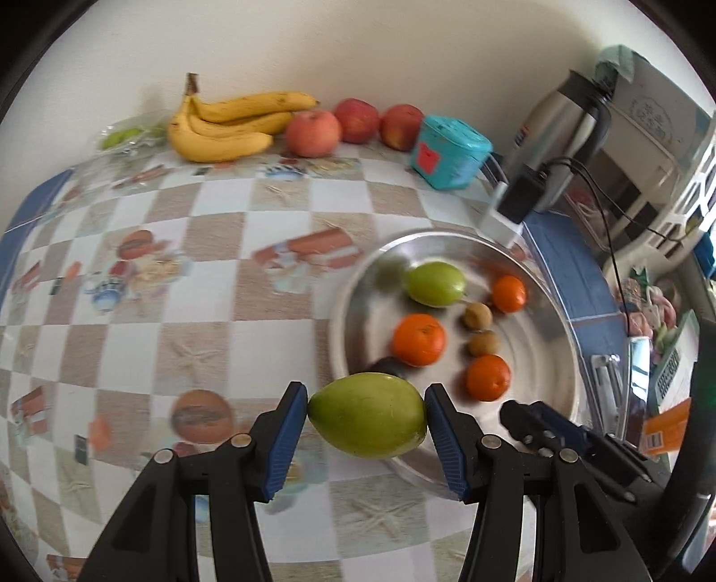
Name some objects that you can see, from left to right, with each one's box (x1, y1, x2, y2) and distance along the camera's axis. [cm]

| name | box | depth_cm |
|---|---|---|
| yellow banana bunch | [167, 90, 273, 163] | 26.1 |
| yellow banana bunch | [188, 73, 318, 123] | 28.2 |
| yellow banana bunch | [188, 111, 293, 137] | 30.2 |
| red apple | [285, 110, 341, 158] | 28.1 |
| round metal tray | [329, 230, 579, 497] | 23.6 |
| red apple | [333, 98, 380, 144] | 31.9 |
| dark purple fruit | [365, 356, 408, 380] | 18.6 |
| red apple | [379, 104, 424, 151] | 33.3 |
| teal plastic box | [411, 116, 493, 190] | 28.2 |
| brown longan | [462, 303, 493, 331] | 22.3 |
| brown longan | [468, 330, 500, 357] | 20.8 |

